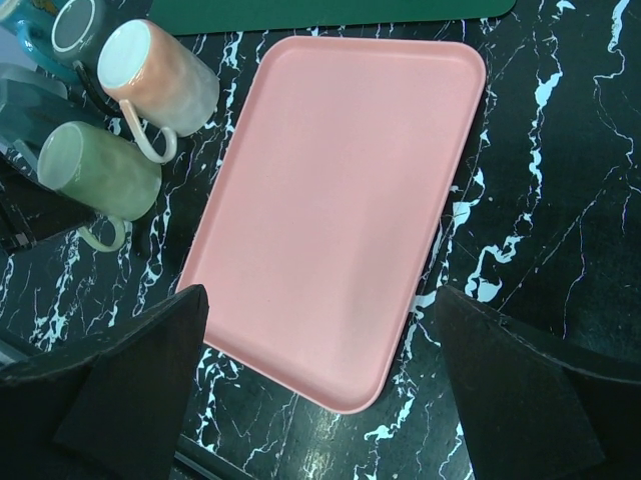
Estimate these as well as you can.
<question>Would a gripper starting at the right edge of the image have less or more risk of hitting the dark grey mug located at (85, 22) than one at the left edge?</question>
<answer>less</answer>
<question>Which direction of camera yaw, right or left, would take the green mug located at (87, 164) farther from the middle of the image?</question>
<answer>right</answer>
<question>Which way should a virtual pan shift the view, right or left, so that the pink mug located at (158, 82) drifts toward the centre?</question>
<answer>left</answer>
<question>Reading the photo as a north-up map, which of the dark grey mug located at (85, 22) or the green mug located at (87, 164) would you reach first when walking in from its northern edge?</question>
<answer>the dark grey mug</answer>
